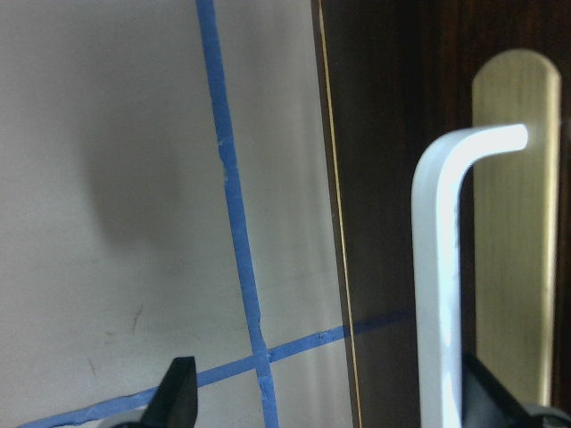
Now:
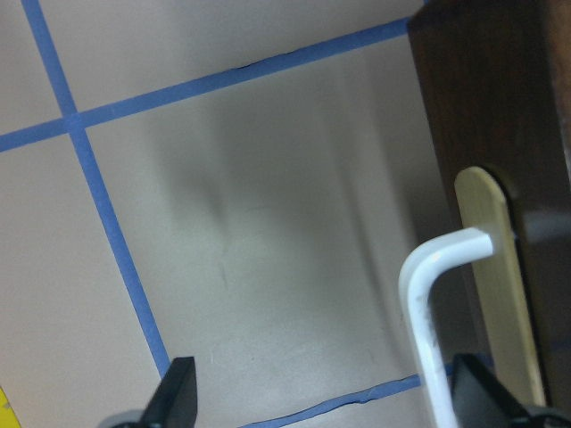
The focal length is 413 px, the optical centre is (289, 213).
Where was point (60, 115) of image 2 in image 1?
out of view
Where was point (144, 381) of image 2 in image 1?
out of view
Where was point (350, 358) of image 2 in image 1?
[61, 372]
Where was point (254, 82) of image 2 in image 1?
out of view
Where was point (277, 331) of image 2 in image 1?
out of view
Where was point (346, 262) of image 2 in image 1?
[63, 252]
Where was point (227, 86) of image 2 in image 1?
out of view
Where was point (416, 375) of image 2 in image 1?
[146, 392]
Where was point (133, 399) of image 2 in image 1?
out of view
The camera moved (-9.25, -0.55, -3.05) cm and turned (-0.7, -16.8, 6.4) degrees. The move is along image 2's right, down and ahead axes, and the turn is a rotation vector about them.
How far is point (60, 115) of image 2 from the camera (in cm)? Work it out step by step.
Match in image 1: out of view, so can't triangulate
Depth ≈ 26.8 cm
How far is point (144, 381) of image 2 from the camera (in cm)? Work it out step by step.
Match in image 1: out of view, so can't triangulate
Depth ≈ 30.0 cm
